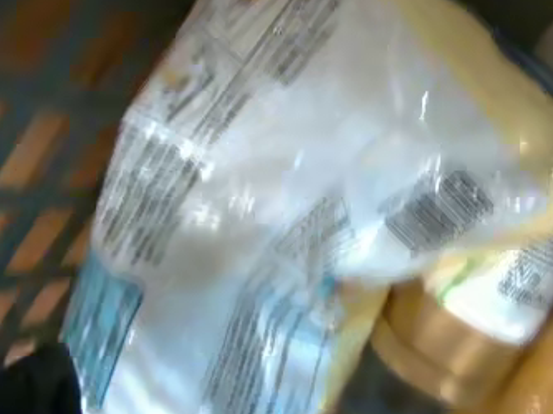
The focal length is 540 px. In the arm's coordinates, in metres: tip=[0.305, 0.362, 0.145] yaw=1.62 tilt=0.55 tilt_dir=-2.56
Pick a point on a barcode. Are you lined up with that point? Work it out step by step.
Barcode: pixel (446, 211)
Going straight down, the gripper lands at: (407, 288)
Offset right in the image ≈ 0.014 m
Offset up in the image ≈ 0.025 m
Image right, in the arm's axes = (cos(yaw), sin(yaw)) = (cos(1.62), sin(1.62)) = (-0.049, 0.999)
Image up, in the arm's axes = (-sin(yaw), cos(yaw)) = (-0.999, -0.049)
Move = offset right × image right + offset up × image up = 0.014 × (-0.049, 0.999) + 0.025 × (-0.999, -0.049) = (-0.026, 0.013) m
Target = tip + move = (0.305, 0.362) + (-0.026, 0.013) = (0.279, 0.375) m
Distance to move = √((-0.026)² + 0.013²) = 0.029 m
Lined up (within 0.02 m)? 0.029 ≥ 0.02, so no
